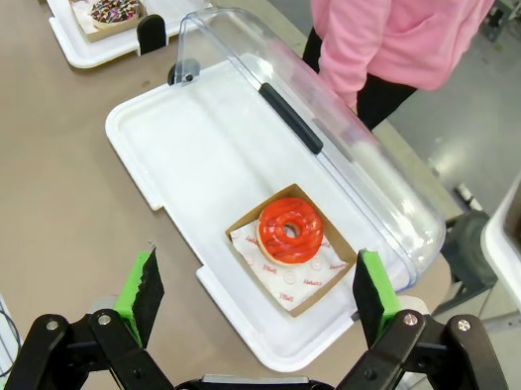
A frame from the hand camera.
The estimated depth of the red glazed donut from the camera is 18.9 inches.
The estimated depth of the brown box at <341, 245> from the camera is 19.1 inches.
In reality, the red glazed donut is 3.4 inches wide.
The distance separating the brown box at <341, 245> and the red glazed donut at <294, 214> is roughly 3.3 inches.
